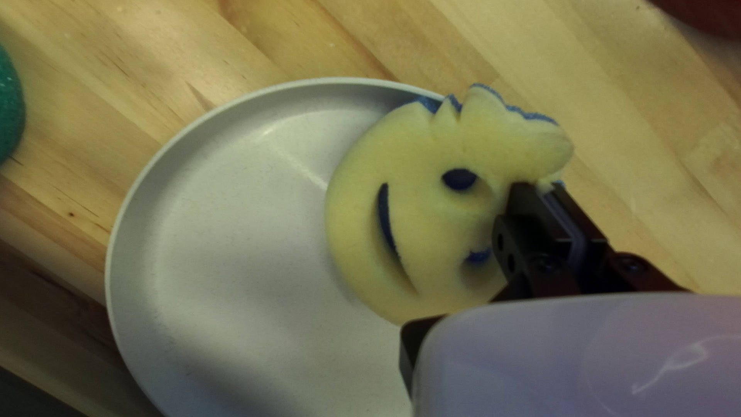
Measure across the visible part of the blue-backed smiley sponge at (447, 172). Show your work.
True size: about 10.6 cm
Endpoints: (376, 312), (491, 89)
Size in pixels = sqrt((491 - 376)^2 + (312 - 89)^2) = 251 px
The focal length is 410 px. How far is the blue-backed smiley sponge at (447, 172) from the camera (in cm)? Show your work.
Depth = focal length * true size / size in pixels = 410 * 10.6 / 251 = 17.3 cm
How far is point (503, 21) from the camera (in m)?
0.19
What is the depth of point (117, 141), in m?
0.21
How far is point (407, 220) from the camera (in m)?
0.16
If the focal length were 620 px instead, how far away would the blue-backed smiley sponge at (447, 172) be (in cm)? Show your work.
Depth = focal length * true size / size in pixels = 620 * 10.6 / 251 = 26.2 cm
